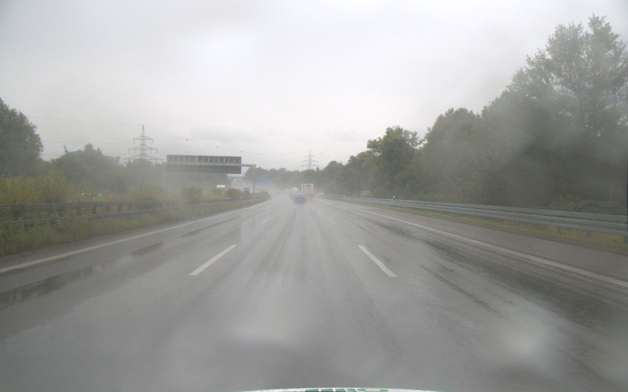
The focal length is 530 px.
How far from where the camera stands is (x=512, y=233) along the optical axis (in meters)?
20.6

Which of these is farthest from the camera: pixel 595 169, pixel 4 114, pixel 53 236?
pixel 4 114

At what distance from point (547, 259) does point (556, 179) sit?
25.2 metres

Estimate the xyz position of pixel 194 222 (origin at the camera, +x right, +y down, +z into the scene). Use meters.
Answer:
(-6.73, 1.53, 28.46)

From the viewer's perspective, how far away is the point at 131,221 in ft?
71.0

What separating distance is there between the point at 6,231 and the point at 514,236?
1591 centimetres

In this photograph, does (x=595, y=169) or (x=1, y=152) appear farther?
(x=1, y=152)

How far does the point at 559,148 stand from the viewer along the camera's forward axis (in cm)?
3712

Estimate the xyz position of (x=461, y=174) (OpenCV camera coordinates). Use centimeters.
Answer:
(1821, -228, 6758)

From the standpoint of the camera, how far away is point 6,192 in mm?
13417

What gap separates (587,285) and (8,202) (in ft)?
42.5

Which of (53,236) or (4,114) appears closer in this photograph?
(53,236)

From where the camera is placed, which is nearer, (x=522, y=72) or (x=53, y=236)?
(x=53, y=236)

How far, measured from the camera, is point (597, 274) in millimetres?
10466

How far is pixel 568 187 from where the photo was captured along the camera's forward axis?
3515cm

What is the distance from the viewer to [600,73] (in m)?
36.5

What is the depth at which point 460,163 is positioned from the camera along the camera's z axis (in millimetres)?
75497

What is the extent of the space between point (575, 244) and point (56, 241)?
600 inches

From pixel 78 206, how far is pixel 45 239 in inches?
129

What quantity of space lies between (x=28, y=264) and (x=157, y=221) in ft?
44.2

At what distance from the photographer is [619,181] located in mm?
33746

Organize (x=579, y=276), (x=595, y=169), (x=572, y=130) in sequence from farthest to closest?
(x=595, y=169), (x=572, y=130), (x=579, y=276)

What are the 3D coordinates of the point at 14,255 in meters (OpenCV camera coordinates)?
(-7.19, 1.42, 12.49)
